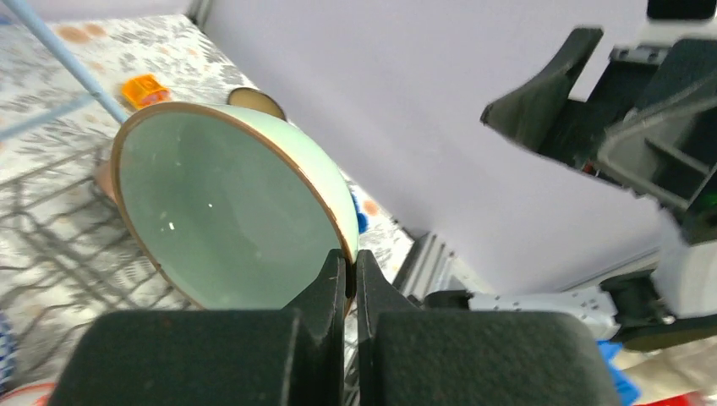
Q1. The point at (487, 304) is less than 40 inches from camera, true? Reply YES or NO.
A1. YES

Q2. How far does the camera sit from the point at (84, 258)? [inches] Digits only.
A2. 16.2

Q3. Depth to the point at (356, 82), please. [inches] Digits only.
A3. 30.3

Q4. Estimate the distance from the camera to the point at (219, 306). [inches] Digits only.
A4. 7.5

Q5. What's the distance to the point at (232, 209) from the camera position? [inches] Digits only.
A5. 7.6

